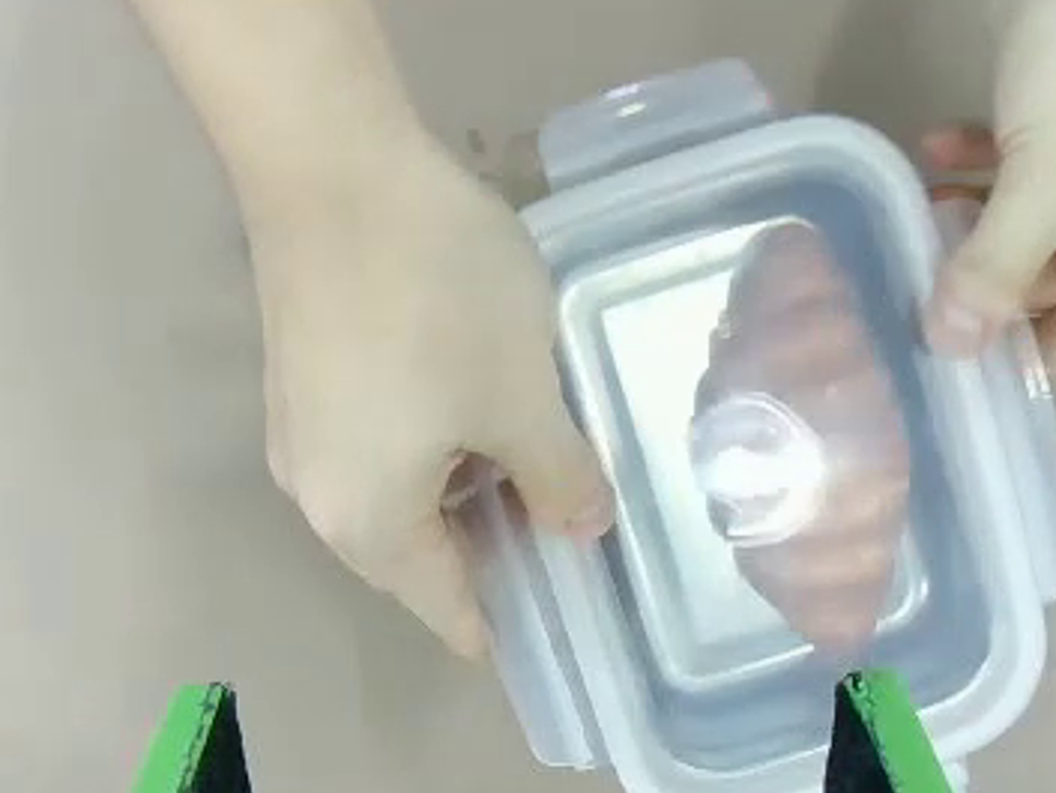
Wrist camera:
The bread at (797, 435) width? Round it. My estimate is 0.07 m.
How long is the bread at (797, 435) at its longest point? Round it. I'd put the bread at (797, 435) at 0.14 m.
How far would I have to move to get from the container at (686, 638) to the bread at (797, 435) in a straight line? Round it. Roughly 0.09 m.
